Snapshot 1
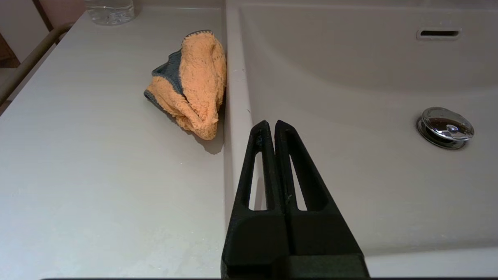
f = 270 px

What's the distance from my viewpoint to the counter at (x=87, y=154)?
243 millimetres
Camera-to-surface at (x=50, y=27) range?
491 millimetres
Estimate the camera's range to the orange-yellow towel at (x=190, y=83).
221 millimetres
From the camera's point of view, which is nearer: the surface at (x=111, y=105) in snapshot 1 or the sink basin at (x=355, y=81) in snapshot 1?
the surface at (x=111, y=105) in snapshot 1
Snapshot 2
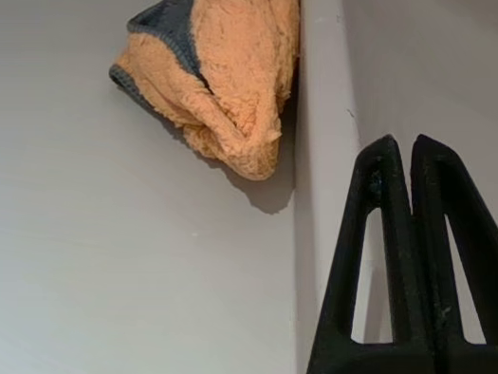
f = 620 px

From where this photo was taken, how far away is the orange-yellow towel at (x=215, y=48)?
226 millimetres
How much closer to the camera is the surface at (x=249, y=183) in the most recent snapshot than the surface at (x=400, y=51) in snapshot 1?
97 millimetres
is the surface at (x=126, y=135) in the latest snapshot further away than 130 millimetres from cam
yes
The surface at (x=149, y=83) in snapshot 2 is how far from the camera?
257 millimetres
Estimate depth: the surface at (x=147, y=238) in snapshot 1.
192 millimetres
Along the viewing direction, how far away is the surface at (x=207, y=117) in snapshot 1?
217 millimetres
